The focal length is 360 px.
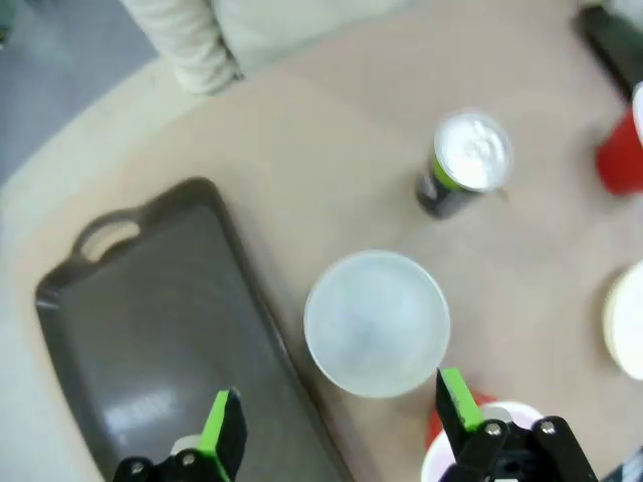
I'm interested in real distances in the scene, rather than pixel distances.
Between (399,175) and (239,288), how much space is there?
0.18 meters

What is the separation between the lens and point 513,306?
321 millimetres

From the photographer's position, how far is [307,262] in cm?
32.6

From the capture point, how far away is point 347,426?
0.31 metres

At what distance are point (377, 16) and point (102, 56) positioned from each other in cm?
158.6

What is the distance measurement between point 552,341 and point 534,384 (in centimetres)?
4.8

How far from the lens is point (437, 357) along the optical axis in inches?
10.56

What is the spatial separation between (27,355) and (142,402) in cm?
17.4

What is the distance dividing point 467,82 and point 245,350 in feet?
1.17

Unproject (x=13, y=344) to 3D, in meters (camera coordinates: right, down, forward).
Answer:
(-0.364, 0.117, 0.324)

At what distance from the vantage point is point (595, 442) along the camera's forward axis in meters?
0.30

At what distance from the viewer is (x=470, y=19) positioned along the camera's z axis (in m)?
0.36

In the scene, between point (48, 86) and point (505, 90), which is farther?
point (48, 86)

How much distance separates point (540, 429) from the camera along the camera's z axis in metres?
0.08

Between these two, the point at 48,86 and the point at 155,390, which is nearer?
the point at 155,390

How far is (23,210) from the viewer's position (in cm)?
126.6

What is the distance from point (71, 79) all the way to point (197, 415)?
176.1 centimetres

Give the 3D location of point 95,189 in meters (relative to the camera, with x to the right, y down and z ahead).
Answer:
(-0.229, -0.063, 0.334)

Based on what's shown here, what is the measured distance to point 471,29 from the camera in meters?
0.36

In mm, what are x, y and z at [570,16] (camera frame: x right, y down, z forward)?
(381, -345, 360)

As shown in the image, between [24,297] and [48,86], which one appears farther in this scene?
[48,86]
